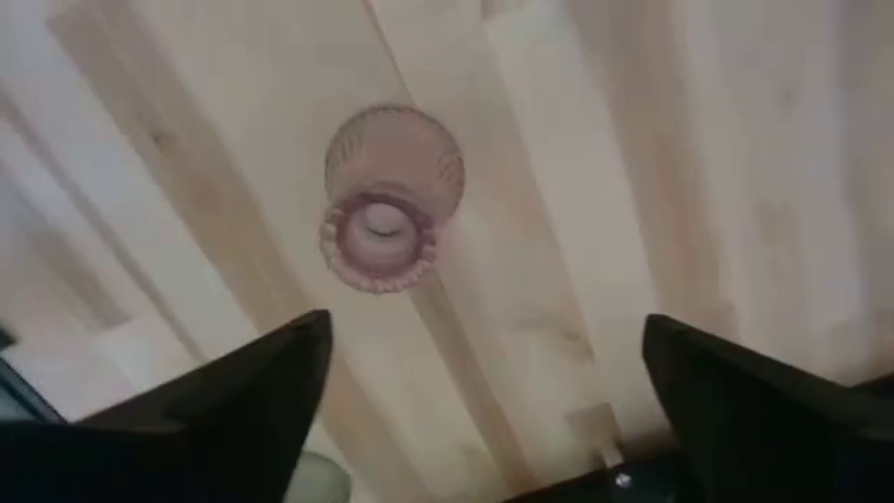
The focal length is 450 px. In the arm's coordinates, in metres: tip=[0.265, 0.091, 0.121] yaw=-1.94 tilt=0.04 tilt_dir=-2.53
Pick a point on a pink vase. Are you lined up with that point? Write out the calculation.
Pink vase: at (383, 132)
Spot straight below the gripper: (461, 194)
Offset right in the picture ≈ -0.037 m
Offset up in the picture ≈ 0.032 m
Picture right, in the arm's axes = (cos(yaw), sin(yaw)) = (cos(-1.94), sin(-1.94)) = (-0.361, -0.933)
Picture up, in the arm's axes = (-sin(yaw), cos(yaw)) = (0.933, -0.361)
Move = offset right × picture right + offset up × picture up = -0.037 × (-0.361, -0.933) + 0.032 × (0.933, -0.361) = (0.043, 0.023) m
New position = tip + move = (0.265, 0.091) + (0.043, 0.023) = (0.308, 0.114) m
Distance to move = √(0.043² + 0.023²) = 0.049 m
Lined up (within 0.02 m)? 0.049 ≥ 0.02, so no
